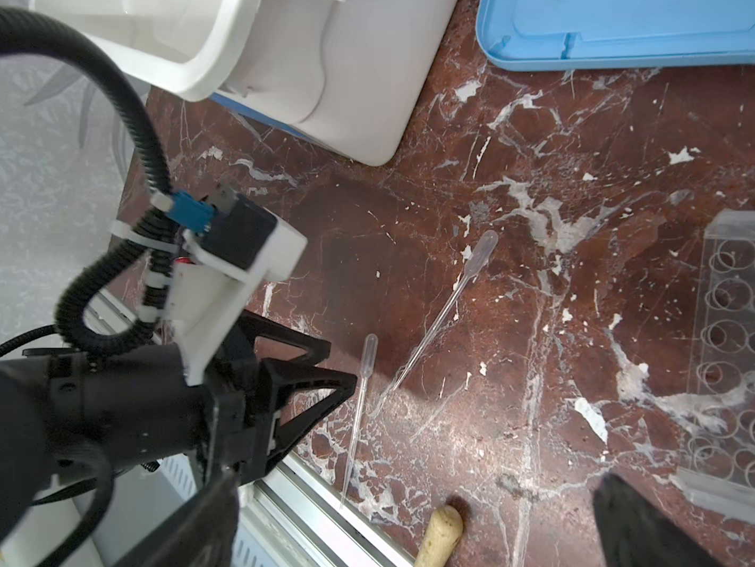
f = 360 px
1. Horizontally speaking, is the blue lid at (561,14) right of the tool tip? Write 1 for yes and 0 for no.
1
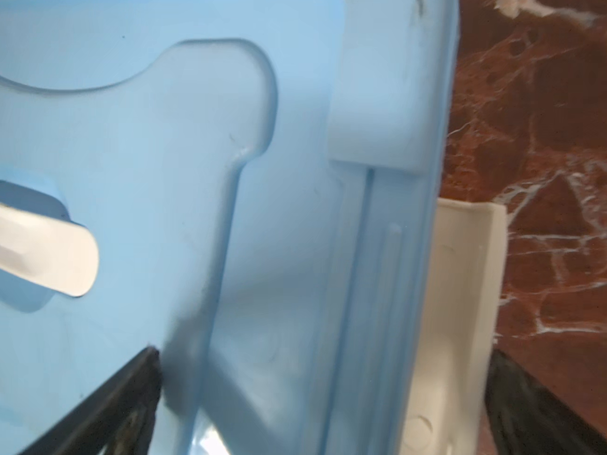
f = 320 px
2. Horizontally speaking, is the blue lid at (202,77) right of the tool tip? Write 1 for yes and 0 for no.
0
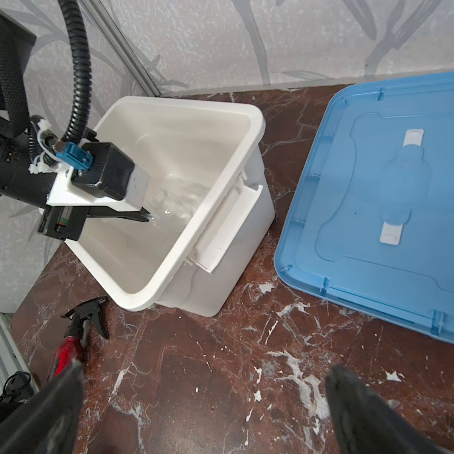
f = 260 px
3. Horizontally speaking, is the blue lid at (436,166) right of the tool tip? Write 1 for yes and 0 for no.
1
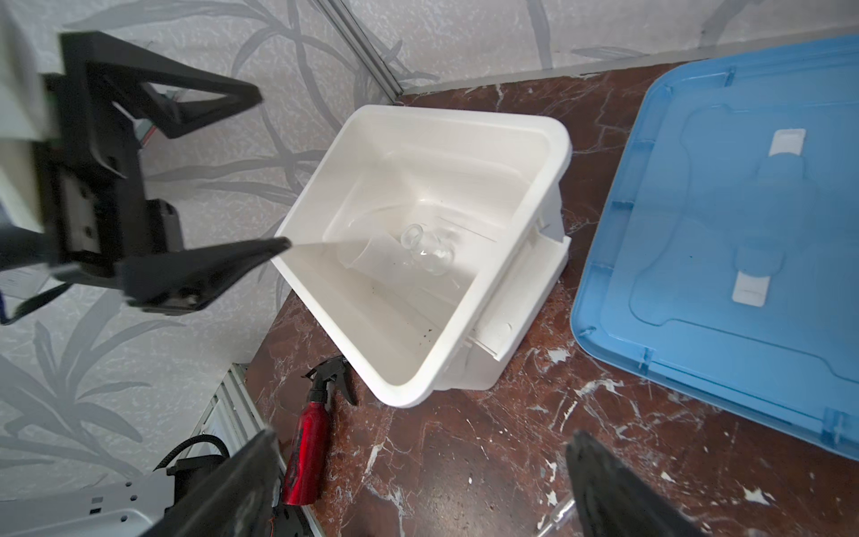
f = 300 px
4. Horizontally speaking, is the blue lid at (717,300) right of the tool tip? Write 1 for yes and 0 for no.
1
